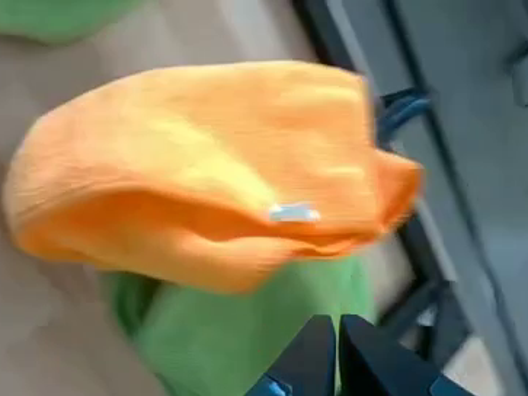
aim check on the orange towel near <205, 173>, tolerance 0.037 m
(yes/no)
no

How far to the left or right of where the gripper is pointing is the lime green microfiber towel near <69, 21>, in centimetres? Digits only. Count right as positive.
-12.9

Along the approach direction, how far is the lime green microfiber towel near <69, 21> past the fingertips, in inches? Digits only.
6.7

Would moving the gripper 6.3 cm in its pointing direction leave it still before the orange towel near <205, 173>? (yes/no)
yes

